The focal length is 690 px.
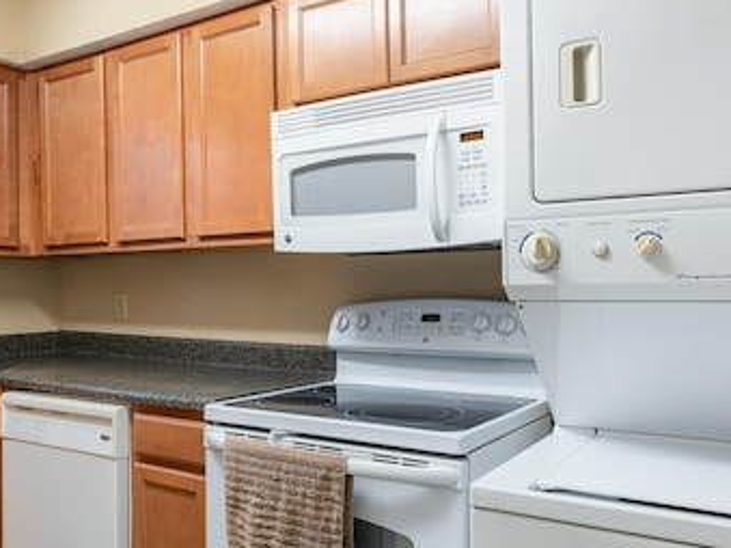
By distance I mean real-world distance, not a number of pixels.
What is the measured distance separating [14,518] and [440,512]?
1651 mm

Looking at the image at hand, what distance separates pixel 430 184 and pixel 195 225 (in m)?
1.00

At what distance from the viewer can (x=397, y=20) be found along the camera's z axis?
74.7 inches

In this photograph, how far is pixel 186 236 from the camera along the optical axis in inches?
94.5

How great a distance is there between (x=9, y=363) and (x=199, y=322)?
803 millimetres

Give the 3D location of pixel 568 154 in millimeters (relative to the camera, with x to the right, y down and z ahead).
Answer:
(352, -207, 1185)

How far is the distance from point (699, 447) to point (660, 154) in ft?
1.68

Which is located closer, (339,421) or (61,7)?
(339,421)

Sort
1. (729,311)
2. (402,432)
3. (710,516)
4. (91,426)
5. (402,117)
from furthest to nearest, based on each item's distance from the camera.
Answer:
(91,426), (402,117), (402,432), (729,311), (710,516)

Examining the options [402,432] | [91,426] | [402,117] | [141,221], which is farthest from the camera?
[141,221]

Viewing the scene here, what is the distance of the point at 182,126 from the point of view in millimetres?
2386

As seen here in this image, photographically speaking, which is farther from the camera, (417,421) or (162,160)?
(162,160)

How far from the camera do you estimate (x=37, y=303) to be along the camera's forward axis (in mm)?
3209

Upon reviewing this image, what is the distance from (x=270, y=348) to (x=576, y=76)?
1.64 meters

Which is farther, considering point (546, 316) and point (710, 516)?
point (546, 316)

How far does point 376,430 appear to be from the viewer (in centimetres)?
149

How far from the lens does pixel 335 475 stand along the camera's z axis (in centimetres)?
149

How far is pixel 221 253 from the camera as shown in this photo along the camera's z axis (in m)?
2.71

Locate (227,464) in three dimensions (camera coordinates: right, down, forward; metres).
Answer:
(-0.33, 0.46, 1.67)

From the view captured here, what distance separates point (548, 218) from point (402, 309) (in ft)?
3.03

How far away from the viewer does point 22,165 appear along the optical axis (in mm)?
2852

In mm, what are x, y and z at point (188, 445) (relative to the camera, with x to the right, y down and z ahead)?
(-487, 475, 1918)

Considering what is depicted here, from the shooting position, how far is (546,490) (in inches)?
39.4
